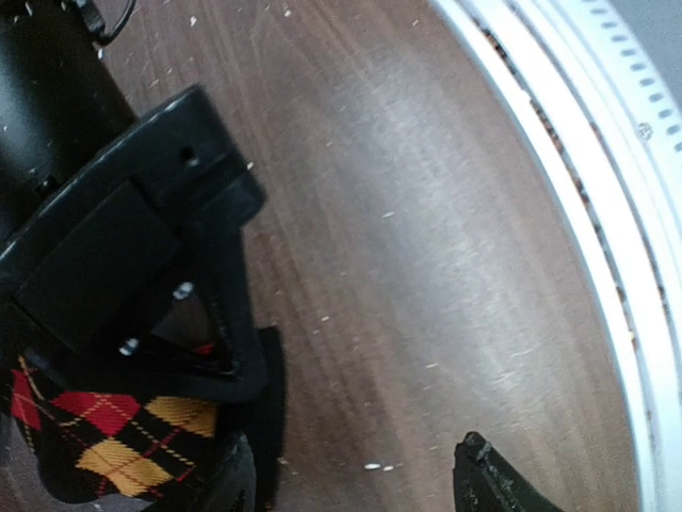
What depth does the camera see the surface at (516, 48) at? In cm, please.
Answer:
roughly 15.1 cm
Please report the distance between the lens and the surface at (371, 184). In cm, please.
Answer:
roughly 14.8 cm
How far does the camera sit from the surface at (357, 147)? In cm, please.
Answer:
roughly 14.9 cm
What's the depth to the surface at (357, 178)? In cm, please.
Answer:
roughly 14.8 cm
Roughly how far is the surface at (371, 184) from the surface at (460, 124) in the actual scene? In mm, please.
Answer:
roughly 51 mm
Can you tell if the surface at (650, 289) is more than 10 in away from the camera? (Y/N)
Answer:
N
